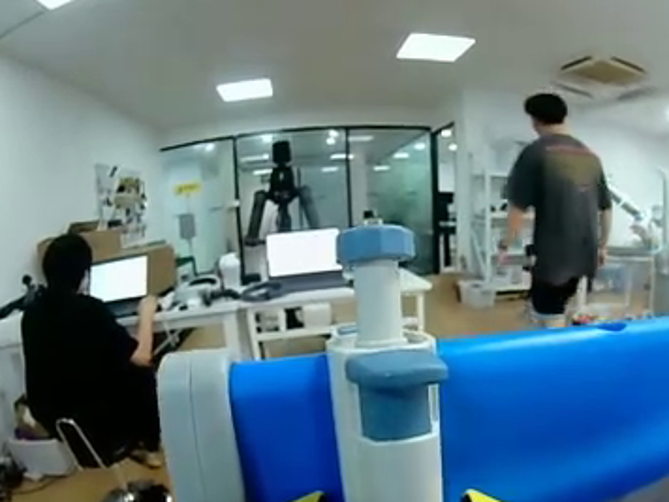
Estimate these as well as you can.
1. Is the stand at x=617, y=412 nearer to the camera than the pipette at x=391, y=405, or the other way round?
The pipette
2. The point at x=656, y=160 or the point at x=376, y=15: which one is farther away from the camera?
The point at x=656, y=160
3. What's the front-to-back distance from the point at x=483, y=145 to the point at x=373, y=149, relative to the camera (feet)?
About 4.4 ft
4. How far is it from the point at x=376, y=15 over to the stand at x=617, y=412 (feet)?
About 10.9 ft
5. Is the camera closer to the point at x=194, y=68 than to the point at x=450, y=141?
Yep
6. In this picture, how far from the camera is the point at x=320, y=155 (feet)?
About 18.9 ft
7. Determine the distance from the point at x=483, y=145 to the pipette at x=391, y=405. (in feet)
About 16.1 ft
